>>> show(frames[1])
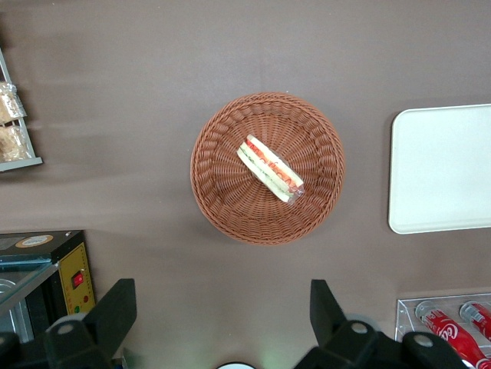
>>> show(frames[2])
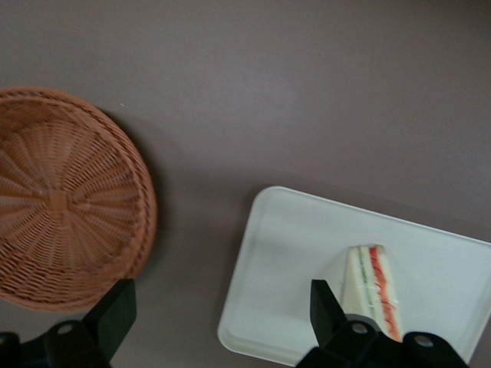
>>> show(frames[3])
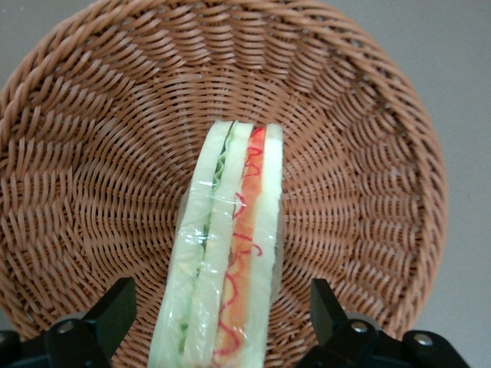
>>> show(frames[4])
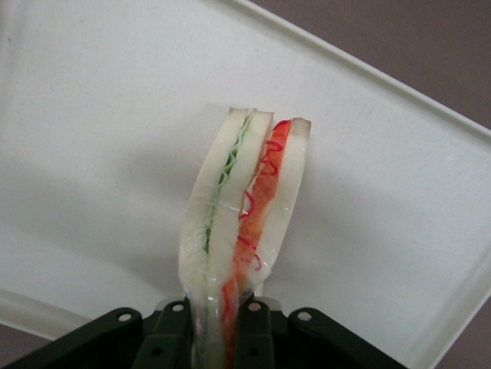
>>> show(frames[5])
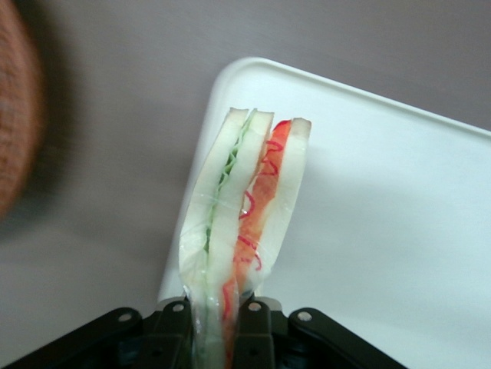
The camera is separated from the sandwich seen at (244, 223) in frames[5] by 5 inches.
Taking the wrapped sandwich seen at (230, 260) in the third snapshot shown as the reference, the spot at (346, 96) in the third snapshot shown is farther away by 2 inches.
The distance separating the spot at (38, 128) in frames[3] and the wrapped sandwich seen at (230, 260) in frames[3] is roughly 6 inches.
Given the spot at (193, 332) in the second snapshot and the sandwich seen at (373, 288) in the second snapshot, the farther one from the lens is the spot at (193, 332) in the second snapshot.
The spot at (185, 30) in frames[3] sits 7 inches from the camera.
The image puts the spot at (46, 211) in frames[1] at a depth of 25 inches.
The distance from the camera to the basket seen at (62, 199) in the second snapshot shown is 16 inches.
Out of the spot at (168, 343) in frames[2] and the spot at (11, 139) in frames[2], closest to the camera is the spot at (11, 139) in frames[2].
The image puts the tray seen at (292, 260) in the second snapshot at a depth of 17 inches.
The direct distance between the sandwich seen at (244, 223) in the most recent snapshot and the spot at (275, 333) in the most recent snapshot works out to 2 inches.
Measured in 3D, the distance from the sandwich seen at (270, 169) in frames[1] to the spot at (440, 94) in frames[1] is 15 inches.
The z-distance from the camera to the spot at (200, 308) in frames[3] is 5 inches.
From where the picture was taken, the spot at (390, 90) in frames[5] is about 10 inches away.
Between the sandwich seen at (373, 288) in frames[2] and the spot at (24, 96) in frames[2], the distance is 19 inches.
